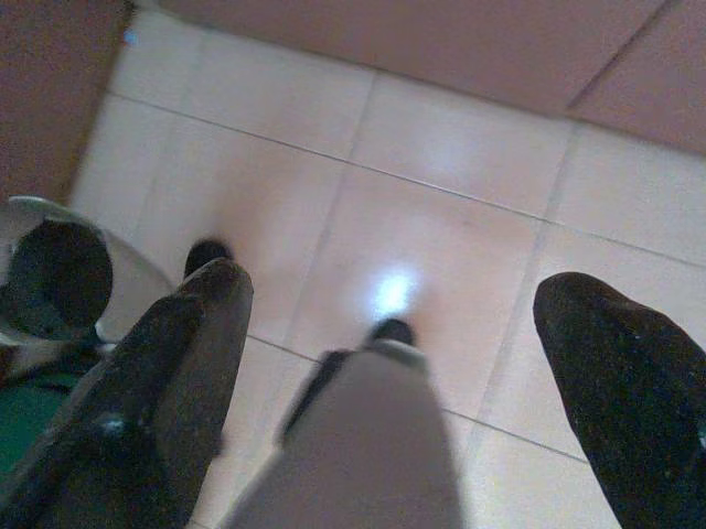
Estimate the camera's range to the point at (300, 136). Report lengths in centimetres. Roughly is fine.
66 cm from the camera.
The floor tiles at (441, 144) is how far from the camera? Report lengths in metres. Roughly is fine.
0.64 m.
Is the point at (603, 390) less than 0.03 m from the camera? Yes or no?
No
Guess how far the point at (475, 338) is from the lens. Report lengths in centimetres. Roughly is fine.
Looks like 62 cm.
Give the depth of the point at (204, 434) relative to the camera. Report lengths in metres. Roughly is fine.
Roughly 0.07 m from the viewpoint.
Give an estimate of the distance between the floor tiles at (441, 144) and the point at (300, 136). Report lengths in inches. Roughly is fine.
Looks like 8 in.
